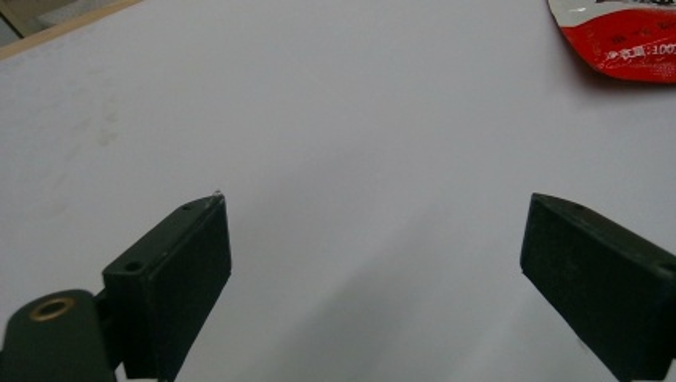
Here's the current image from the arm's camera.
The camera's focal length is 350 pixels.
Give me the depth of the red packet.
About 7.9 in.
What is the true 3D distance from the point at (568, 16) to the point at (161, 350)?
11.9 in
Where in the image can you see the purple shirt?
This image doesn't seem to have a purple shirt in it.
